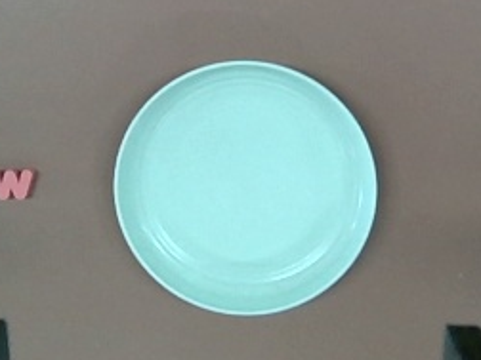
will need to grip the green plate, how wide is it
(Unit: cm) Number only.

20.0

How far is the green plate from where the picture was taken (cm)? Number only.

57.4

